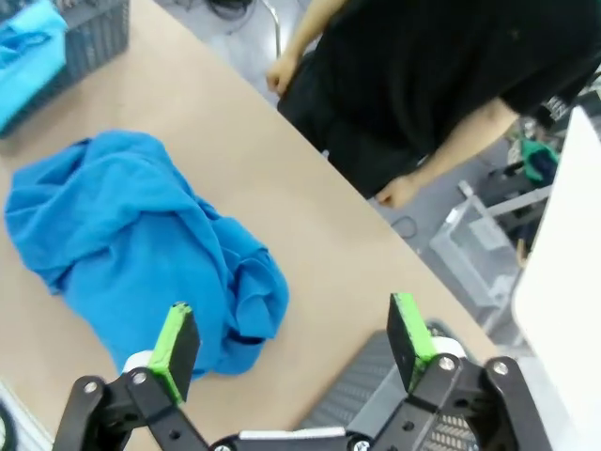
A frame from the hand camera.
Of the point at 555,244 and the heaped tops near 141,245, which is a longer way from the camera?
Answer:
the point at 555,244
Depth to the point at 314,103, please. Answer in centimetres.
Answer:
66.5 centimetres
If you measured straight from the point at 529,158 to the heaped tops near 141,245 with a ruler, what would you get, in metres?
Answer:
1.861 metres
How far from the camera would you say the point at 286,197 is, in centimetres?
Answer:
50.2 centimetres
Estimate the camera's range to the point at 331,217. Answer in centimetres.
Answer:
51.7 centimetres
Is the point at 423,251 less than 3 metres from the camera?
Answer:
yep
